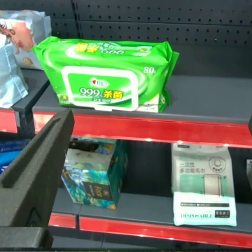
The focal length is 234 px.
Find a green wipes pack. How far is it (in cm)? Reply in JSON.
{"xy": [108, 73], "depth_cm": 33.0}
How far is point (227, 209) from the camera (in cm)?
63.7
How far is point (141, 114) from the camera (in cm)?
37.7
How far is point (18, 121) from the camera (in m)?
0.40
